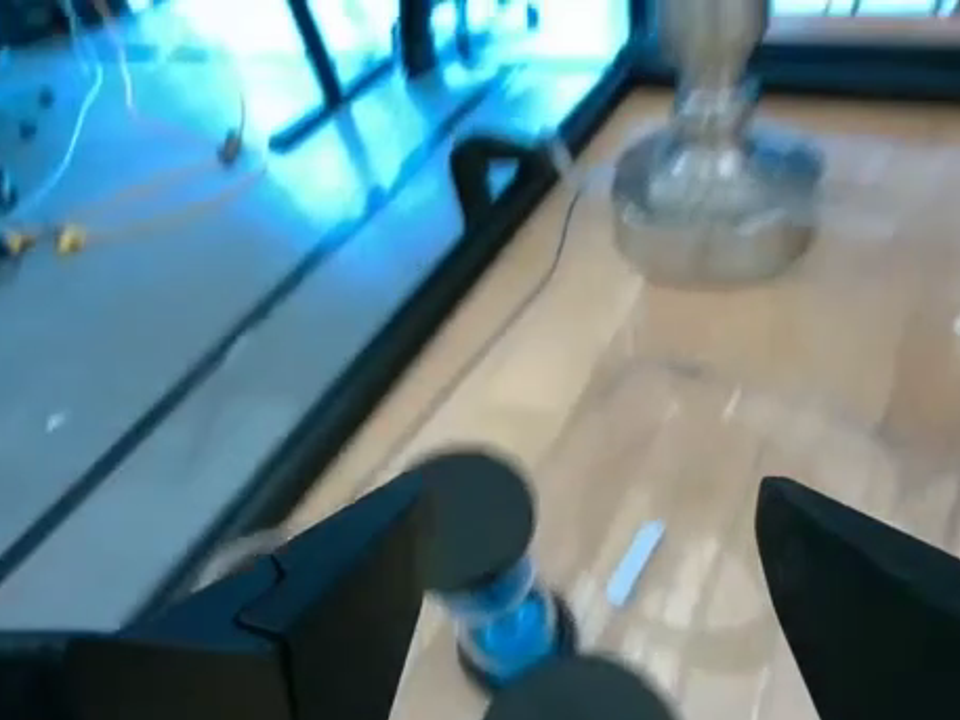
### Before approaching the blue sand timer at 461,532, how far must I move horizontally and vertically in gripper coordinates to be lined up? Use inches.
left 1.1 in / down 1.8 in

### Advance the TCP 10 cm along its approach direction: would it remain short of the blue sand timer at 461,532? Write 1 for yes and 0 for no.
0

